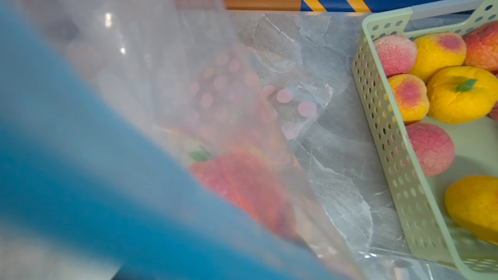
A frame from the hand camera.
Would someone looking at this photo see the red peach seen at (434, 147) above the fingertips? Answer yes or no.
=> Yes.
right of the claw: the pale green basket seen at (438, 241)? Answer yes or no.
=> yes
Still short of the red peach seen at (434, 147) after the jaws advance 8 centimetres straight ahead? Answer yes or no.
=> yes
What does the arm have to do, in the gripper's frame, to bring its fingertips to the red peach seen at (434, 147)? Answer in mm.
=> Move 228 millimetres right, 28 millimetres down and 131 millimetres forward.
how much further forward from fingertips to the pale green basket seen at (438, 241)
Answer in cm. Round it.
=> 7 centimetres.
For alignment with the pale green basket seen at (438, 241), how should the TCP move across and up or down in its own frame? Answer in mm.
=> Move 199 millimetres right and 84 millimetres down.
